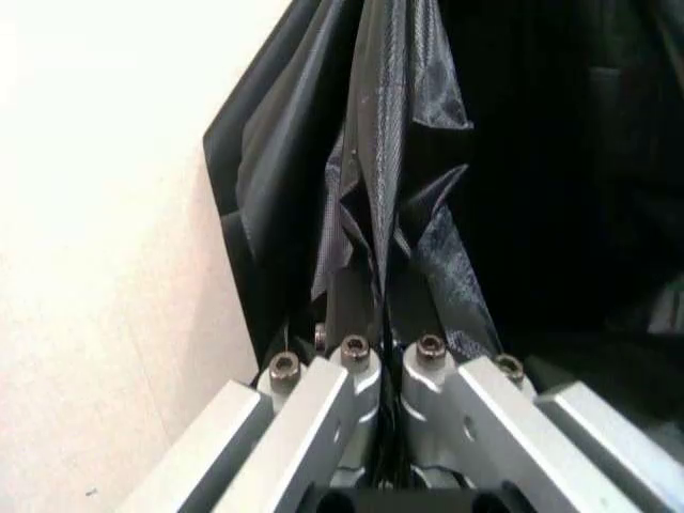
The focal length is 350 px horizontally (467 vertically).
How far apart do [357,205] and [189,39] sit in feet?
0.403

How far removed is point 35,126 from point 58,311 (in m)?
0.081

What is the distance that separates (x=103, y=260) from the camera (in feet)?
0.657

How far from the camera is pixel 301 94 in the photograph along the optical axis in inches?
5.25

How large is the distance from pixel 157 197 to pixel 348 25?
133mm

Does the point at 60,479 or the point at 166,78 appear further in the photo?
the point at 60,479

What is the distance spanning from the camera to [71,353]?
21.3 centimetres

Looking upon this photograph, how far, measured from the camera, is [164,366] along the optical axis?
0.760 feet

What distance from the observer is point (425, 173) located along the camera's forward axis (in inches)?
4.95

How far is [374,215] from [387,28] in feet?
0.145

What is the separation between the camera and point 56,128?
17.5cm

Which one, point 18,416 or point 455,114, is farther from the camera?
point 18,416

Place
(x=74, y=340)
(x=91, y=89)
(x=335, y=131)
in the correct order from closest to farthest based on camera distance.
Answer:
(x=335, y=131) → (x=91, y=89) → (x=74, y=340)

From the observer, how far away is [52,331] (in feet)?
0.678

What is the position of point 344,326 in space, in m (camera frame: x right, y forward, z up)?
(0.001, 0.101, -0.015)

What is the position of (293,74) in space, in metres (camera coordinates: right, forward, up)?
(-0.019, 0.135, 0.054)

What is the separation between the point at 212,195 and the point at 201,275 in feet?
0.133

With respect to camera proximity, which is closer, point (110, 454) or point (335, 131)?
point (335, 131)

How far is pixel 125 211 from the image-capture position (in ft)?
0.639

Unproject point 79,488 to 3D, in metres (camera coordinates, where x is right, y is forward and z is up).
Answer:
(-0.189, 0.246, -0.125)

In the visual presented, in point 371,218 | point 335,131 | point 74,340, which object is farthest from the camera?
point 74,340

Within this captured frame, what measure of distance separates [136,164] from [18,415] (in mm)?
150

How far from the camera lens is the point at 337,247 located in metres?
0.135
